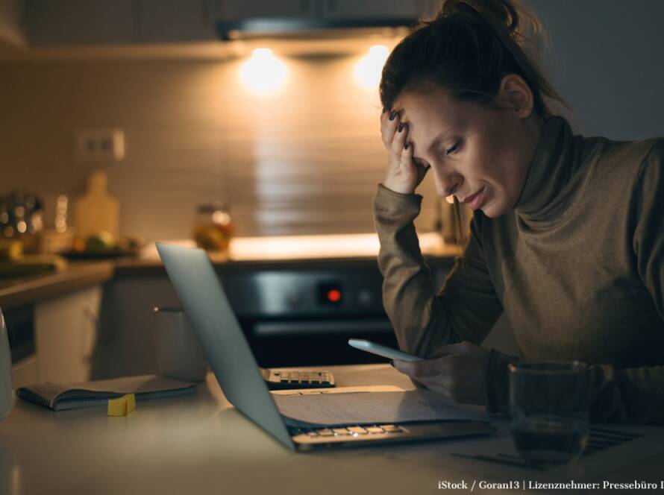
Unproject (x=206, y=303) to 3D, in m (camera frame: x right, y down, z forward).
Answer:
(-0.14, 0.06, 0.94)

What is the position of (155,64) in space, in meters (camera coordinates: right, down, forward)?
(-0.67, -0.70, 3.26)

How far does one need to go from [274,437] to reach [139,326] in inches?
74.1

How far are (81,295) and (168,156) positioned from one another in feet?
3.04

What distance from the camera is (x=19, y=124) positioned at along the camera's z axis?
3295 millimetres

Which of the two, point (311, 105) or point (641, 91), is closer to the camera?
point (641, 91)

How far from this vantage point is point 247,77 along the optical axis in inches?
128

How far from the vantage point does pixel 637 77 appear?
2.08m

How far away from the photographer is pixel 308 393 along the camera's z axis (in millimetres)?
1120

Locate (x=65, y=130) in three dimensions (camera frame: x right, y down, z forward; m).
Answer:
(-1.03, -0.45, 3.30)

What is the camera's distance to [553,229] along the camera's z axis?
4.30ft

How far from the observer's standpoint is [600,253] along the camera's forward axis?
4.05 ft

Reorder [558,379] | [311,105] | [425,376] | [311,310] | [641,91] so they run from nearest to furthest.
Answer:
[558,379] < [425,376] < [641,91] < [311,310] < [311,105]

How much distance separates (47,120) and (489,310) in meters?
2.32

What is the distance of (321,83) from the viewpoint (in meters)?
3.26

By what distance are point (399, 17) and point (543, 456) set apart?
2327 millimetres

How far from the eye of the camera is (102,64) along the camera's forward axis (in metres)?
3.28

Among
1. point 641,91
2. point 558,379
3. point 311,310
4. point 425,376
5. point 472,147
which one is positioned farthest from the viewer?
point 311,310

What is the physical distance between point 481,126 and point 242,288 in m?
1.57

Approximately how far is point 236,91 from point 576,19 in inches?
59.4

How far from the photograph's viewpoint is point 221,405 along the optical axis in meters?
1.11

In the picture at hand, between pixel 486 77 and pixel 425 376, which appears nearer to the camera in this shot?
pixel 425 376

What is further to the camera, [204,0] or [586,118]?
[204,0]
